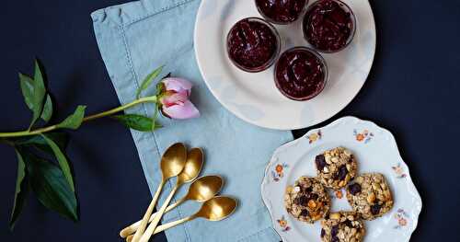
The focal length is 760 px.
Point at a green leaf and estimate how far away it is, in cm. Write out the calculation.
Pixel: (19, 190)
Opposite edges: (12, 229), (18, 152)
Apparent size = √((18 - 12)² + (229 - 152)²) = 77 px
Actual size ≈ 8.6 cm
Distance = focal length × actual size / apparent size = 760 × 8.6 / 77 = 84.9 cm
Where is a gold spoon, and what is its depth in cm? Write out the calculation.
Pixel: (193, 194)
Opposite edges: (120, 235), (222, 178)
Apparent size = √((222 - 120)² + (235 - 178)²) = 117 px
Actual size ≈ 14.1 cm
Distance = focal length × actual size / apparent size = 760 × 14.1 / 117 = 91.6 cm
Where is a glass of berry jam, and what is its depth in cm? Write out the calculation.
Pixel: (253, 44)
Opposite edges: (253, 17), (253, 72)
Apparent size = 72 - 17 = 55 px
Actual size ≈ 6.2 cm
Distance = focal length × actual size / apparent size = 760 × 6.2 / 55 = 85.7 cm
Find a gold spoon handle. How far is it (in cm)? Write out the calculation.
Pixel: (138, 223)
Opposite edges: (120, 236), (186, 198)
Apparent size = √((186 - 120)² + (236 - 198)²) = 76 px
Actual size ≈ 9.3 cm
Distance = focal length × actual size / apparent size = 760 × 9.3 / 76 = 93.0 cm
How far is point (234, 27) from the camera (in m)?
0.879
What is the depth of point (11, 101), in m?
0.925
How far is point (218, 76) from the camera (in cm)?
90.1
